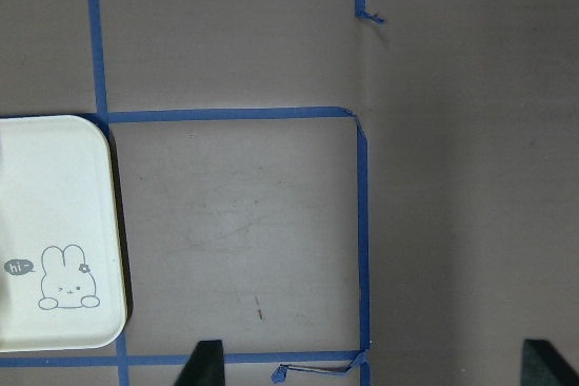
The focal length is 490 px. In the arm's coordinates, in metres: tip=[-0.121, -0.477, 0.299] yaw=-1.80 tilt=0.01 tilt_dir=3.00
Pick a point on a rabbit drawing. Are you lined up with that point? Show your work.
Rabbit drawing: pixel (64, 277)
Going straight down, the gripper lands at: (352, 196)
Offset right in the picture ≈ -0.279 m
Offset up in the picture ≈ -0.077 m
Picture right, in the arm's axes = (cos(yaw), sin(yaw)) = (cos(-1.80), sin(-1.80)) = (-0.227, -0.974)
Picture up, in the arm's axes = (-sin(yaw), cos(yaw)) = (0.974, -0.227)
Move = offset right × picture right + offset up × picture up = -0.279 × (-0.227, -0.974) + (-0.077) × (0.974, -0.227) = (-0.012, 0.289) m
Target = tip + move = (-0.121, -0.477) + (-0.012, 0.289) = (-0.133, -0.188) m
Distance to move = √((-0.012)² + 0.289²) = 0.289 m
Lined up (within 0.02 m)? 0.289 ≥ 0.02, so no
